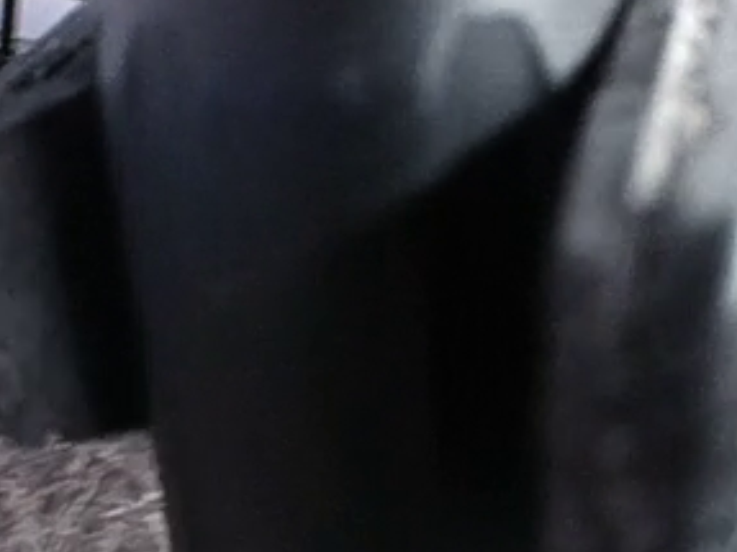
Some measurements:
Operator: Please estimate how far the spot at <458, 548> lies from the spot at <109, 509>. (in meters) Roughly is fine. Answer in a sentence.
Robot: It's about 0.40 meters.
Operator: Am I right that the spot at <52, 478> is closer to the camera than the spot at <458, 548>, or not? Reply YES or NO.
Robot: NO.
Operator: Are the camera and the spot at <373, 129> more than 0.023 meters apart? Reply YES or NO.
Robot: YES.
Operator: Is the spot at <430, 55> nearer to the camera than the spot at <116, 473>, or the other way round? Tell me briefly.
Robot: The spot at <430, 55>, I think.
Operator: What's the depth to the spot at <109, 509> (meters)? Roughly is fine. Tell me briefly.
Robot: Somewhere near 0.41 meters.
